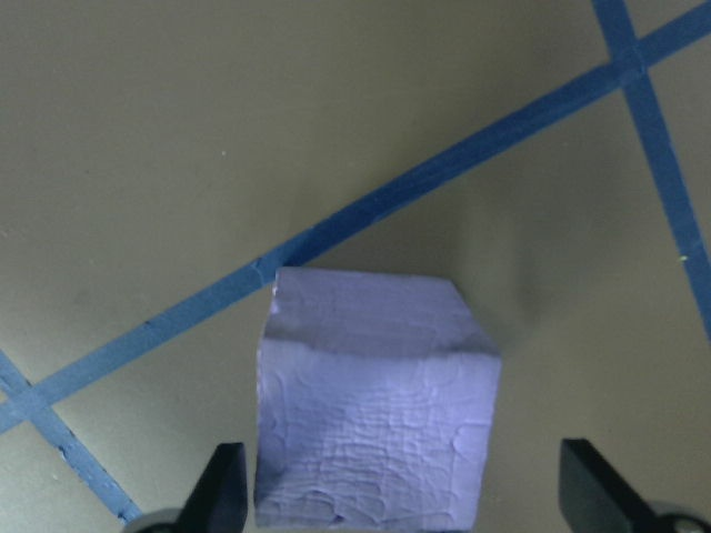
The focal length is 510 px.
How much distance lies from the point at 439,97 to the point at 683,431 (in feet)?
0.570

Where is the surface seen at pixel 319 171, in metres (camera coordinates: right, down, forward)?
(-0.014, -0.031, 0.171)

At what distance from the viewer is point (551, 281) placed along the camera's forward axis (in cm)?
19.0

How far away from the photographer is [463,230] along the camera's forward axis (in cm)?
18.1

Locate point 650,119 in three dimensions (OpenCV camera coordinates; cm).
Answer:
(9.9, -4.9, 17.5)

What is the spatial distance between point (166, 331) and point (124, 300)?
0.018m

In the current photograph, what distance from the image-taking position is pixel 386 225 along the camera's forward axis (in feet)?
0.586

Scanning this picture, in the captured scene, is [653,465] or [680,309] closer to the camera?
[680,309]

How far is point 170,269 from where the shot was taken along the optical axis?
17.7cm

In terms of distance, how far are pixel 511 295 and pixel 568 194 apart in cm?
4.1

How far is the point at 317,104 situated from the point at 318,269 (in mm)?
55

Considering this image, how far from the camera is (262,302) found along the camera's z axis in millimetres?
183

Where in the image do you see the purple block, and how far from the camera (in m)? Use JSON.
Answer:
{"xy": [372, 416], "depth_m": 0.129}

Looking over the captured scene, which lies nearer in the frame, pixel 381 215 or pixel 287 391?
pixel 287 391

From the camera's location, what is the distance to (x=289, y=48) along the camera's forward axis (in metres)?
0.159

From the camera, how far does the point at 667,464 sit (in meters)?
0.220

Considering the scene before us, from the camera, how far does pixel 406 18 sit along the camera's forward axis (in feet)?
0.524

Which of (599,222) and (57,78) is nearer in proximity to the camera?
(57,78)
